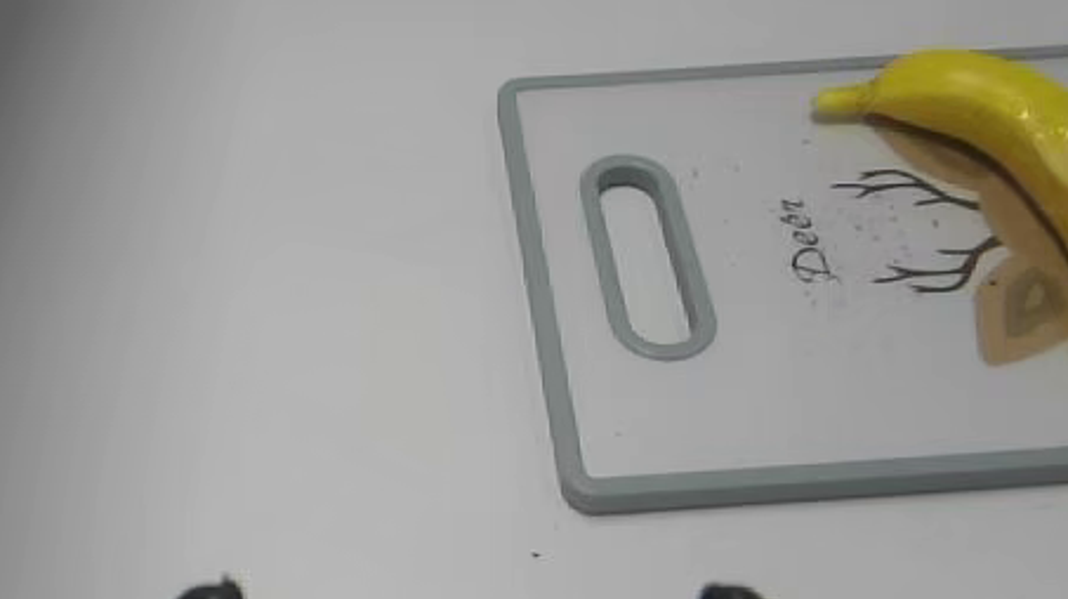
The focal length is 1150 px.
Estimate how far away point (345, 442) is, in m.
0.411
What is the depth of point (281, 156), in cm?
50.7
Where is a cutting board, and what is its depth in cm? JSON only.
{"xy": [788, 310], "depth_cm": 43.9}
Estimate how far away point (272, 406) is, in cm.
42.1
